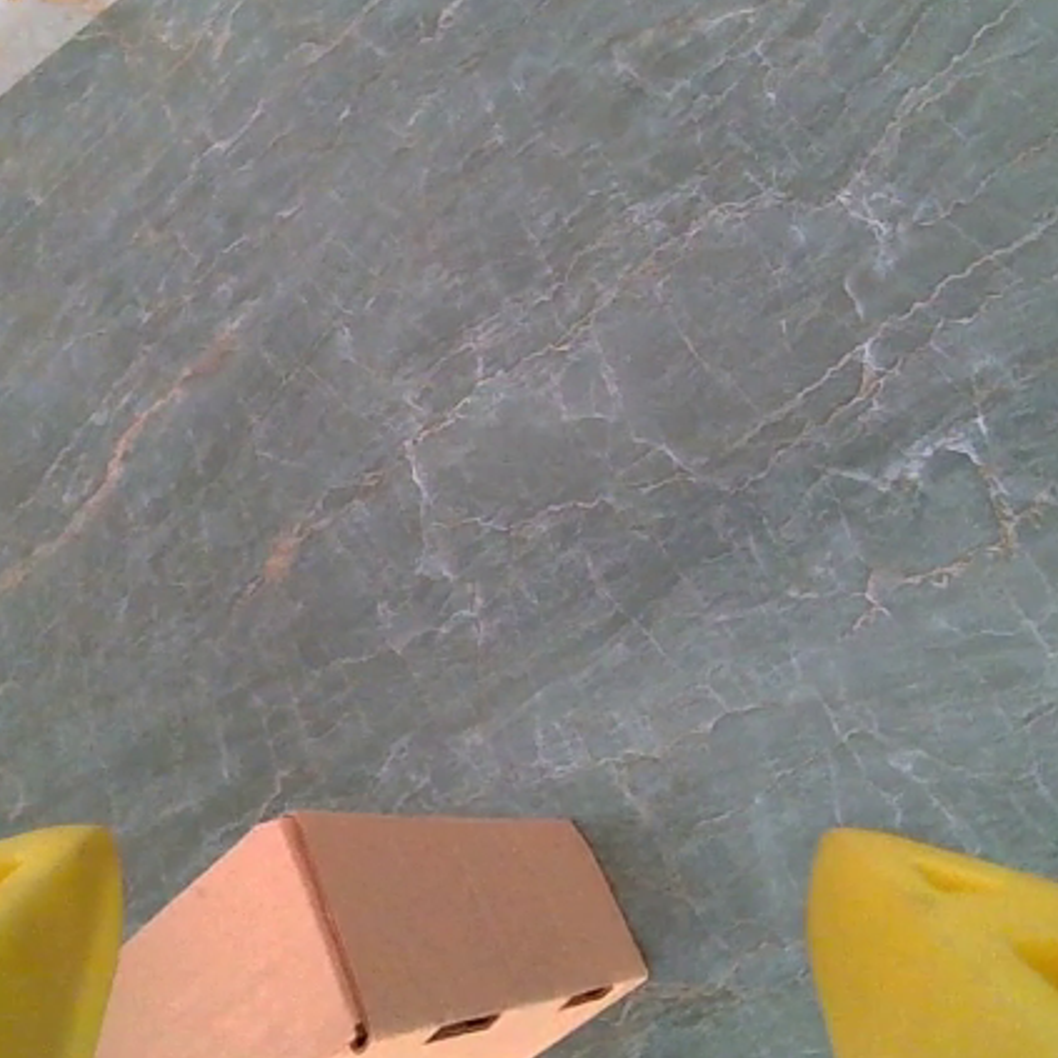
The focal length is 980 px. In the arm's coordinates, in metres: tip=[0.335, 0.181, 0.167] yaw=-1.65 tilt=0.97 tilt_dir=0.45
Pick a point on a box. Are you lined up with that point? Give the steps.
Box: pixel (361, 964)
Going straight down, the gripper lands at: (880, 858)
Error right in the image ≈ -0.060 m
Error up in the image ≈ -0.017 m
Image right, in the arm's axes = (cos(yaw), sin(yaw)) = (cos(-1.65), sin(-1.65)) = (-0.079, -0.997)
Image up, in the arm's axes = (-sin(yaw), cos(yaw)) = (0.997, -0.079)
Move = error right · image right + error up · image up = -0.060 · (-0.079, -0.997) + (-0.017) · (0.997, -0.079) = (-0.012, 0.061) m
Target = tip + move = (0.335, 0.181) + (-0.012, 0.061) = (0.323, 0.242) m
Distance to move = √((-0.012)² + 0.061²) = 0.062 m
Lined up (within 0.02 m)? 0.062 ≥ 0.02, so no
